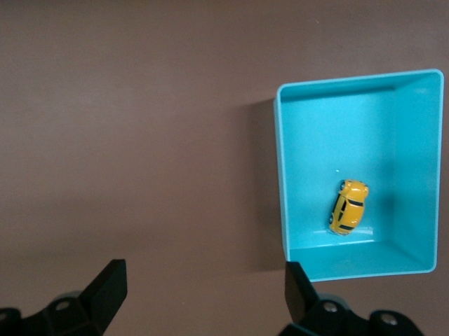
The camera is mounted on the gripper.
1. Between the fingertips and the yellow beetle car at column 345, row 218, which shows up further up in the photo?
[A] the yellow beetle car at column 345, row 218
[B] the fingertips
A
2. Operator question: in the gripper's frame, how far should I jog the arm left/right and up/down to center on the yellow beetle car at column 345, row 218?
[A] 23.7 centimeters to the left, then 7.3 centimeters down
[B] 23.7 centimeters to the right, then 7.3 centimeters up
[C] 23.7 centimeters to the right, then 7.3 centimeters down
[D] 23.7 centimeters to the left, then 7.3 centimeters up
C
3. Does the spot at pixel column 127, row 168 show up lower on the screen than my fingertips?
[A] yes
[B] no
B
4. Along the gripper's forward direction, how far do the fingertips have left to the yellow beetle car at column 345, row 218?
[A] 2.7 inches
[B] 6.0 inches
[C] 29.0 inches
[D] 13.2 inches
D
